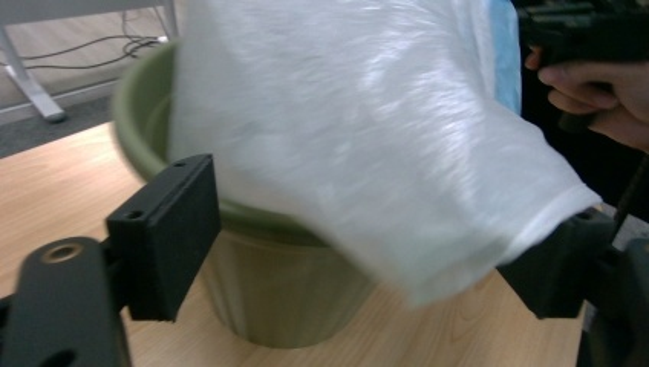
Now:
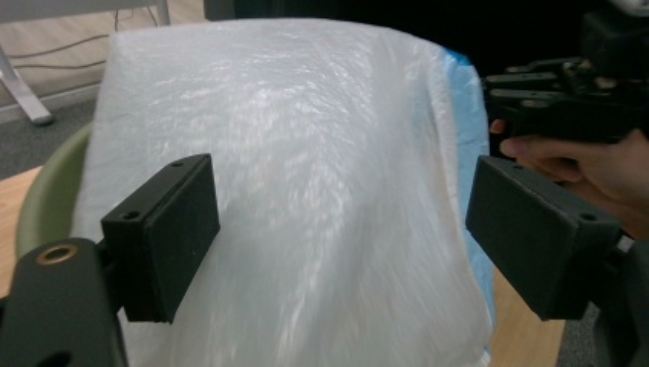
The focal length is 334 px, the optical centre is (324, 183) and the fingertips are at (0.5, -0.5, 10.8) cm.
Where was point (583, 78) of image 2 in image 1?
[622, 1]
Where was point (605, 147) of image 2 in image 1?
[641, 65]
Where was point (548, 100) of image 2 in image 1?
[589, 20]
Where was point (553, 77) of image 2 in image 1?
[590, 6]
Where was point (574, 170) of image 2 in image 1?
[609, 96]
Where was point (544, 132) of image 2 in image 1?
[583, 55]
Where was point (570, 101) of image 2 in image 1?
[611, 19]
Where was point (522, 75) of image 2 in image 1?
[560, 4]
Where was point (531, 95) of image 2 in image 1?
[572, 18]
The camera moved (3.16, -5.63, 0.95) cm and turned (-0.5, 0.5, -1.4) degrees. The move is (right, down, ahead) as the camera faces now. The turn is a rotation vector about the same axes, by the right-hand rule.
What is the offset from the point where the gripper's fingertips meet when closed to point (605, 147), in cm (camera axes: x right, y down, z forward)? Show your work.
In image 1: (641, 65)
Lens distortion: small
With the camera's turn undone = (641, 65) rotated by (0.5, -0.5, 1.4) degrees = (639, 70)
Parallax in y = 70 - 147 = -77 px
Pixels from centre = 70 - 183 = -113 px
Depth = (focal length * move down - pixels from centre * move ahead) / parallax = (334 * (-5.63) - (-113) * 0.95) / (-77) = (-1880.42 - (-107.35)) / (-77) = -1773.07 / (-77) = 23.0 cm
Right of the camera ≈ 19.6 cm
Down from the camera ≈ -2.5 cm
From the fingertips = (right, down, depth) - fingertips = (19.6, -2.5, 23.0) - (0.5, -0.5, 10.8) = (19.1, -2.0, 12.2) cm
Would closing now pinch that exact spot? no
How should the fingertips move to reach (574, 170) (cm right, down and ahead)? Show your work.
In image 1: (609, 96)
Lens distortion: small
With the camera's turn undone = (609, 96) rotated by (0.5, -0.5, 1.4) degrees = (607, 100)
Parallax in y = 100 - 170 = -70 px
Pixels from centre = 100 - 183 = -83 px
Depth = (focal length * move down - pixels from centre * move ahead) / parallax = (334 * (-5.63) - (-83) * 0.95) / (-70) = (-1880.42 - (-78.85)) / (-70) = -1801.57 / (-70) = 25.7 cm
Right of the camera ≈ 19.5 cm
Down from the camera ≈ -1.0 cm
From the fingertips = (right, down, depth) - fingertips = (19.5, -1.0, 25.7) - (0.5, -0.5, 10.8) = (19.0, -0.5, 14.9) cm
Would closing now pinch that exact spot? no
